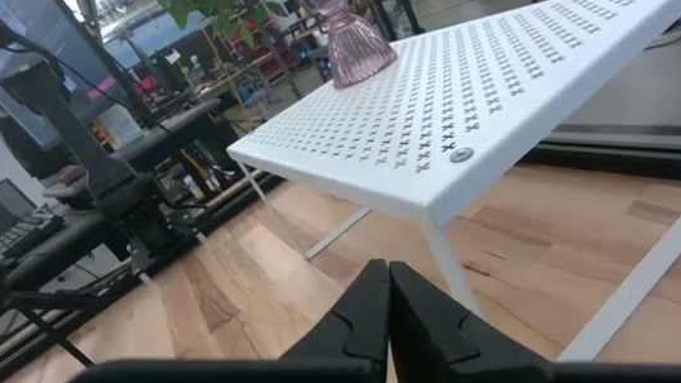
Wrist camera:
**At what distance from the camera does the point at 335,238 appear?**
49.6 centimeters.

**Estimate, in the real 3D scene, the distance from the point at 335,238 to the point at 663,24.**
36.5 centimeters.

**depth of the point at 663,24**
20.1 centimeters.

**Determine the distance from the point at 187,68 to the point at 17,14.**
356.0 centimeters.

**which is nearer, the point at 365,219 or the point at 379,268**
The point at 379,268.

